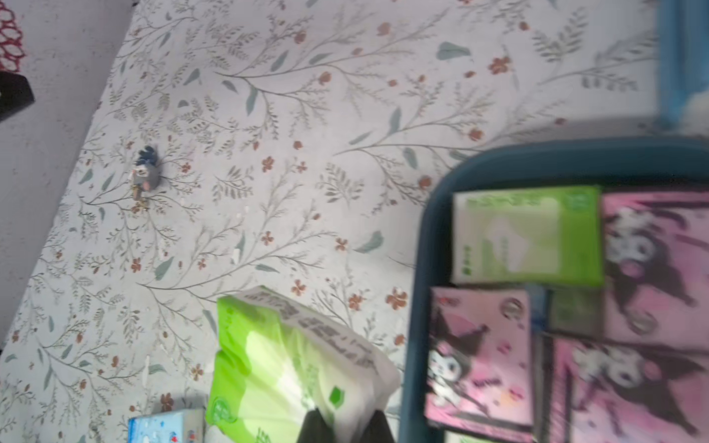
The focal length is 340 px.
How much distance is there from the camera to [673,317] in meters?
0.15

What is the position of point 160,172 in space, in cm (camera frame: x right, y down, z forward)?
(-25.4, -5.9, 43.5)

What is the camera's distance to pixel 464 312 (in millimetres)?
188

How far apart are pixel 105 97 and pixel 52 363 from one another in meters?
0.39

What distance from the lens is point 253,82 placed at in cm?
41.3

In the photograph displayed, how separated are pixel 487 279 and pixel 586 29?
215 mm

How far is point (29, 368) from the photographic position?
42.5cm

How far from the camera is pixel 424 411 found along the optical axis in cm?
19.1

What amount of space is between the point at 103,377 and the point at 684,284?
19.93 inches

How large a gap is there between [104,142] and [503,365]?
603 mm

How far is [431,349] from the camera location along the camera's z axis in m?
0.19

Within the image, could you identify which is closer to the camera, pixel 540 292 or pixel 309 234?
pixel 540 292

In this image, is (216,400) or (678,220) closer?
(216,400)

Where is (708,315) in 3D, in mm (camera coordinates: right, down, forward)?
(154, 39, 150)

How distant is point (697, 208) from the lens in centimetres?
16.2

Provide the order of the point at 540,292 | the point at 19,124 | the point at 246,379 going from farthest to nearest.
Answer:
the point at 19,124, the point at 540,292, the point at 246,379

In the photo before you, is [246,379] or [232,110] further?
[232,110]

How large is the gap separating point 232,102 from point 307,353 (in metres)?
0.39

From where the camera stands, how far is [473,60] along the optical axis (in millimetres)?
304

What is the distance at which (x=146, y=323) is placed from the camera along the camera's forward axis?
0.37m

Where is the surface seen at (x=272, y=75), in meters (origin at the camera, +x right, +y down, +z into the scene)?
(-0.098, -0.160, 0.403)

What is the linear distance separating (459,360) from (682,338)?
0.314 feet

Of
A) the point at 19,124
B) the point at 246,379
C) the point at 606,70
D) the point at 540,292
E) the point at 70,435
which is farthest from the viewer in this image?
the point at 19,124
